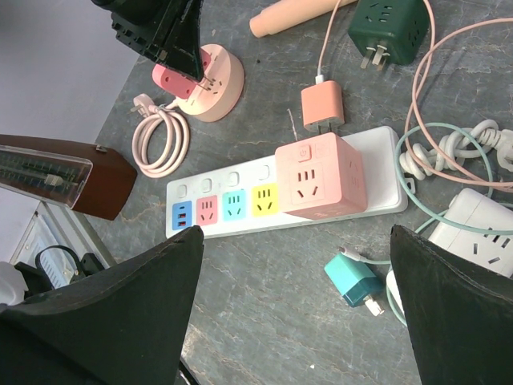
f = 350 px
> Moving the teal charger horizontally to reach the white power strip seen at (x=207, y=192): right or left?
left
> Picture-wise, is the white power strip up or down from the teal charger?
up
